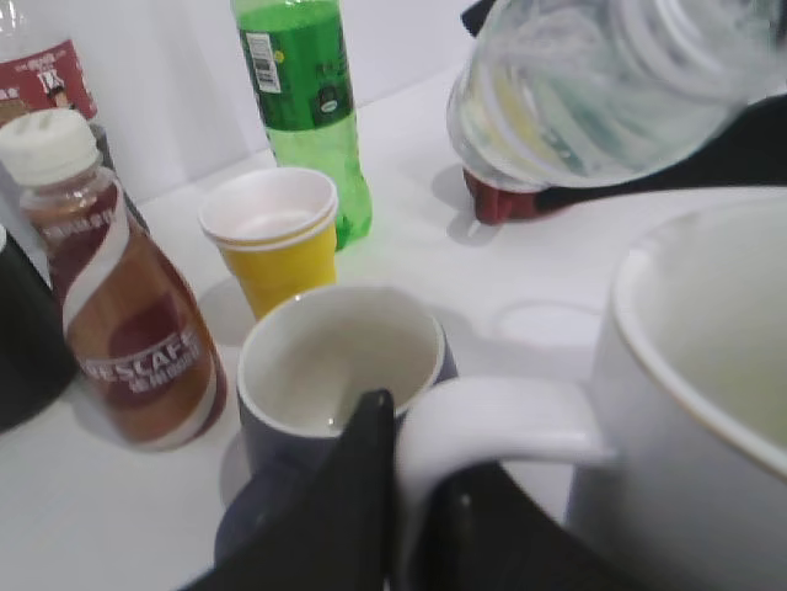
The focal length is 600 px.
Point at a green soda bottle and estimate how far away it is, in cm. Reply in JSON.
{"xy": [301, 111], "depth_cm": 36.4}
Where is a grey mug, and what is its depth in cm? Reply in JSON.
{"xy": [338, 371], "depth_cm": 26.2}
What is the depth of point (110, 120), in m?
0.48
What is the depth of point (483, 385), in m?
0.09
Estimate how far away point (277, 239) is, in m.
0.30
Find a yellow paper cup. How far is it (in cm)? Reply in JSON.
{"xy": [277, 240], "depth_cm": 29.7}
